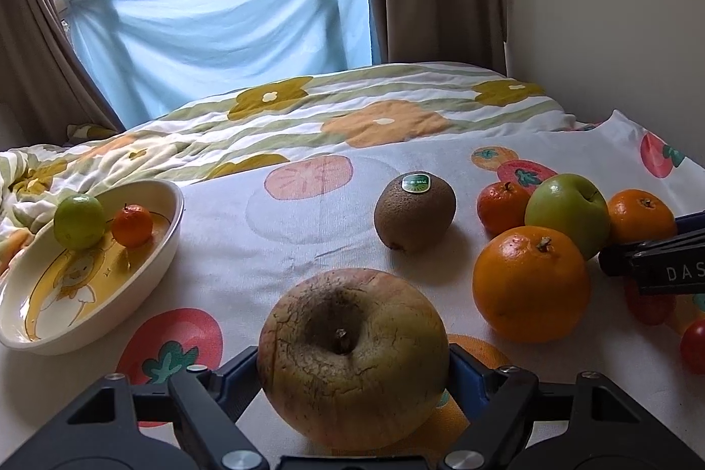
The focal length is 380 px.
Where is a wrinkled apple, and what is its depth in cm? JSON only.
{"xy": [354, 361], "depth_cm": 11.3}
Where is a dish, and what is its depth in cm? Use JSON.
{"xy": [168, 240], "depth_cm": 22.5}
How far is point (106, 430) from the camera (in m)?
0.061
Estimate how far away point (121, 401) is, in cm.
7.5
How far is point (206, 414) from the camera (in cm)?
7.6
